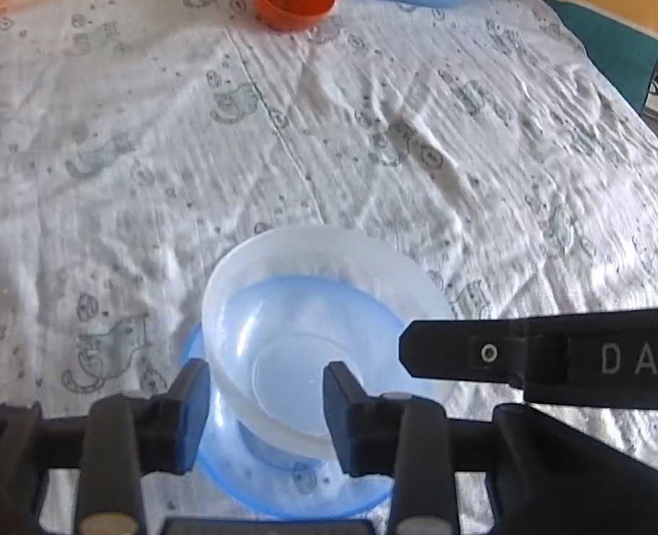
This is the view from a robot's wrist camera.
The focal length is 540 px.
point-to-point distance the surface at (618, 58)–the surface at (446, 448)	65.5cm
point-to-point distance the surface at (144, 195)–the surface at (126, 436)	23.0cm
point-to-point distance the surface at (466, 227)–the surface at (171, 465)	27.0cm
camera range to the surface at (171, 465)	10.0cm
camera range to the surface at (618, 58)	56.4cm
